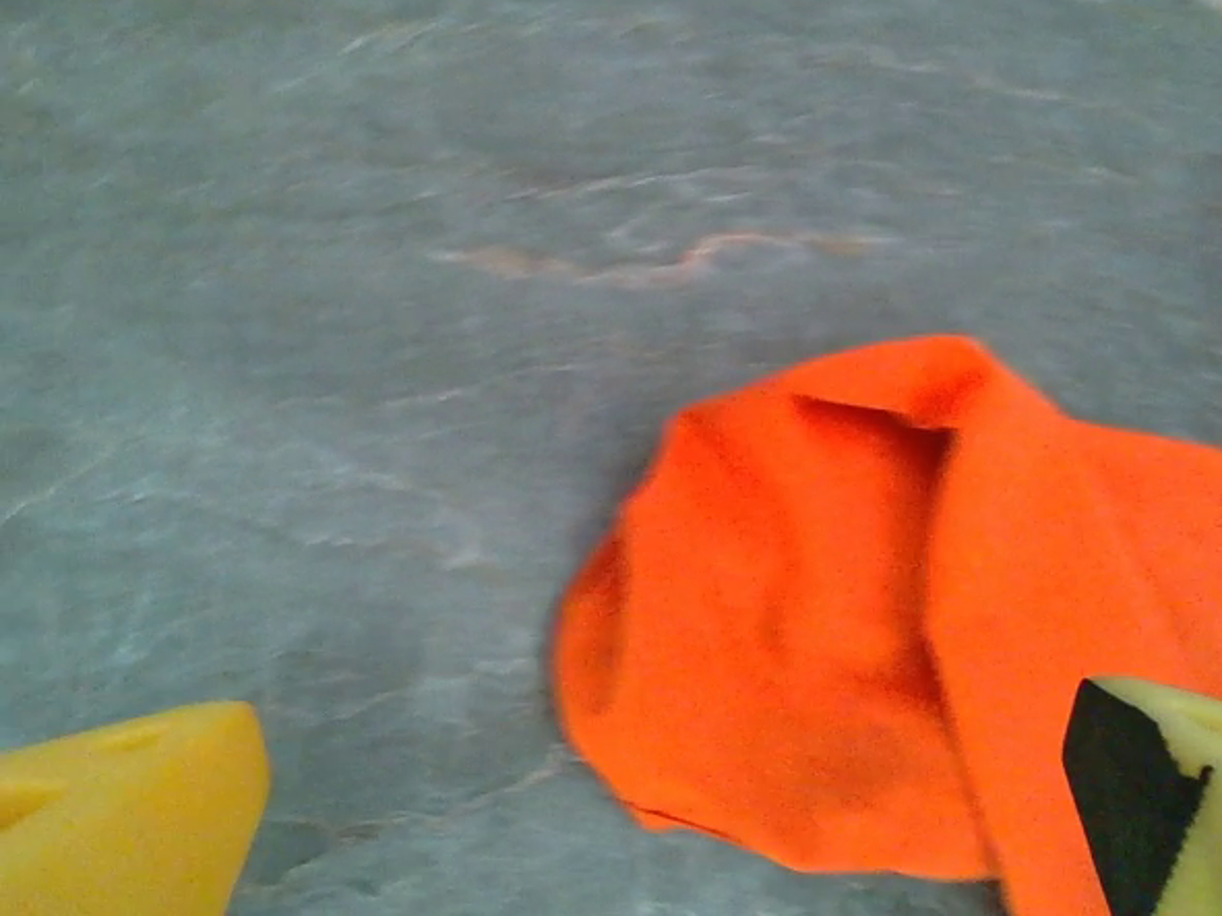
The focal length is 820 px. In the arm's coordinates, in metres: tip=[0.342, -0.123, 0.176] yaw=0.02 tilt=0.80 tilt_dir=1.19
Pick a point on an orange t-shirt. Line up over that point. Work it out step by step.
Orange t-shirt: pixel (828, 670)
Going straight down, the gripper lands at: (462, 677)
Error right in the image ≈ 0.112 m
Error up in the image ≈ 0.001 m
Image right, in the arm's axes = (cos(yaw), sin(yaw)) = (cos(0.02), sin(0.02)) = (1.000, 0.020)
Image up, in the arm's axes = (-sin(yaw), cos(yaw)) = (-0.020, 1.000)
Move = error right × image right + error up × image up = 0.112 × (1.000, 0.020) + 0.001 × (-0.020, 1.000) = (0.112, 0.003) m
Target = tip + move = (0.342, -0.123) + (0.112, 0.003) = (0.454, -0.120) m
Distance to move = √(0.112² + 0.003²) = 0.112 m
Lined up already (within 0.02 m)? 0.112 ≥ 0.02, so no
